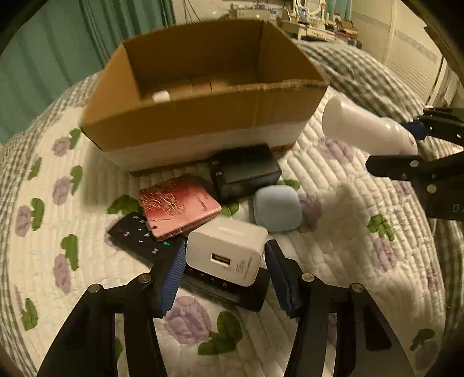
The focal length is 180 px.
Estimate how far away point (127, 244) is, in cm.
13.8
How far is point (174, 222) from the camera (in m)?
0.147
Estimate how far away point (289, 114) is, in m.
0.136
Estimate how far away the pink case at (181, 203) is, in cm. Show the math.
Actual size ≈ 6.3 cm
Endpoints: (146, 217), (208, 193)
Size in pixels = √((208 - 146)² + (217 - 193)²) = 66 px
Distance = focal length · actual size / size in pixels = 180 · 6.3 / 66 = 17.2 cm
